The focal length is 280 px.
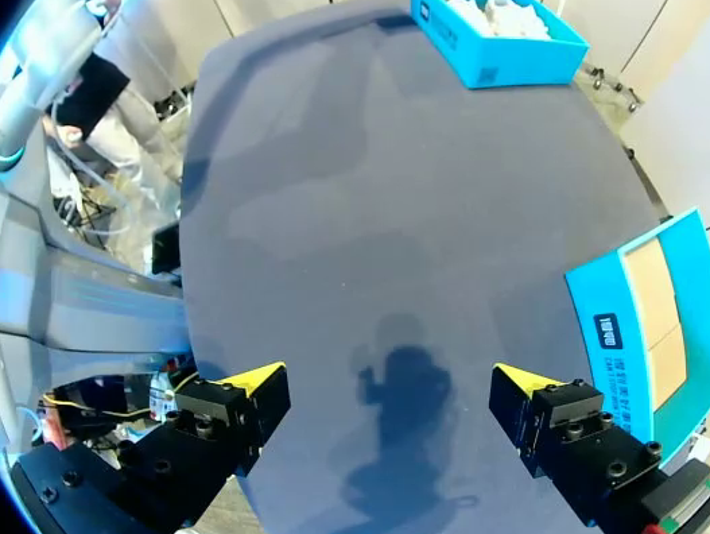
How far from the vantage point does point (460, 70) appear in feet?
1.52

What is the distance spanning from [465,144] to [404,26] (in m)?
0.45

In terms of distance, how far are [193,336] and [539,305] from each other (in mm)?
586

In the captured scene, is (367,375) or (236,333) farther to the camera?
(236,333)

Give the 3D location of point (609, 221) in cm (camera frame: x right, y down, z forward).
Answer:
(46.9, -8.6, 36.5)

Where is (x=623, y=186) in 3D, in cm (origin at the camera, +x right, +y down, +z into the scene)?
(54.6, -17.0, 37.1)

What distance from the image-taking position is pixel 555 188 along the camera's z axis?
396mm

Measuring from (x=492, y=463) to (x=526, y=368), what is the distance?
0.532 ft

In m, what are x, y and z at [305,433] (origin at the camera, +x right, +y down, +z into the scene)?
(-0.084, 0.255, 0.381)

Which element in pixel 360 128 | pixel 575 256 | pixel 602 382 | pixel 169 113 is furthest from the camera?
pixel 169 113

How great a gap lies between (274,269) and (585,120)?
2.356ft

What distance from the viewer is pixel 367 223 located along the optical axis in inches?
17.14

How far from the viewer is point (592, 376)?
31.9 centimetres

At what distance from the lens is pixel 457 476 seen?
0.33m

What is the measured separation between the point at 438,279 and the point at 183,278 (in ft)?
1.50

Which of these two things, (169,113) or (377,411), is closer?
(377,411)

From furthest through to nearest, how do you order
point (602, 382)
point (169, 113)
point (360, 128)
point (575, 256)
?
point (169, 113), point (360, 128), point (575, 256), point (602, 382)

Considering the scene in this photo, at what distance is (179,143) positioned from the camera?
1.65 metres

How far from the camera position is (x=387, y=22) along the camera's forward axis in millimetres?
561

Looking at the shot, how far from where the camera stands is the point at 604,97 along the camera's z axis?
3.922ft

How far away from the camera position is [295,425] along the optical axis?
38.6cm

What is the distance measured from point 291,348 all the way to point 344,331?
0.286 feet

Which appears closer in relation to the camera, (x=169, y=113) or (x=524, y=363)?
(x=524, y=363)
